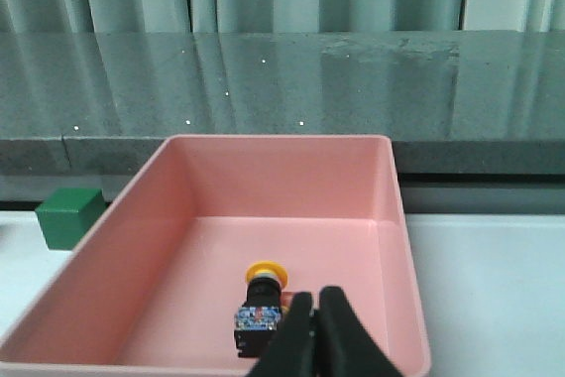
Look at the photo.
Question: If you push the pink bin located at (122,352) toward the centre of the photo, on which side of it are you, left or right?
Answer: left

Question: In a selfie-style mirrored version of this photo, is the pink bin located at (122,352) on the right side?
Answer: yes

